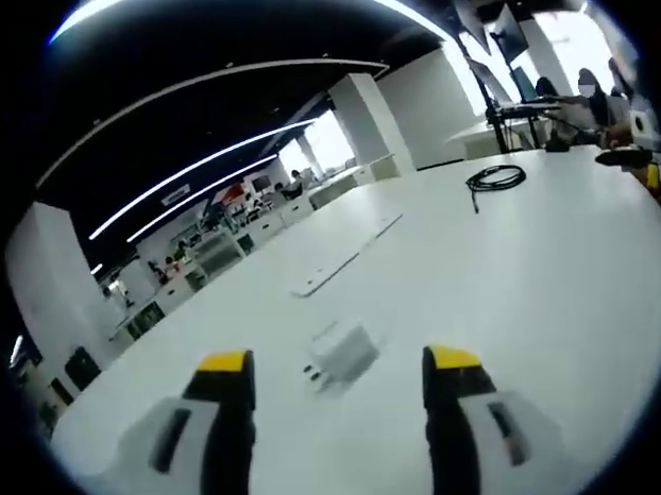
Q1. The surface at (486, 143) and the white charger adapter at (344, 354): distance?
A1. approx. 2426 mm

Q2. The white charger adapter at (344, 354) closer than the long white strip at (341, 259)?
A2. yes

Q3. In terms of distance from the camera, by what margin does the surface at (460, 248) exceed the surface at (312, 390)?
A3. approx. 90 mm

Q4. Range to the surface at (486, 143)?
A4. approx. 1656 mm

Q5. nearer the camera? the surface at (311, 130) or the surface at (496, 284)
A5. the surface at (496, 284)

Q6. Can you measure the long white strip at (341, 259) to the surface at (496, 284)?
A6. approx. 283 mm

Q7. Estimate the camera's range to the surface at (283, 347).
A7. approx. 256 mm

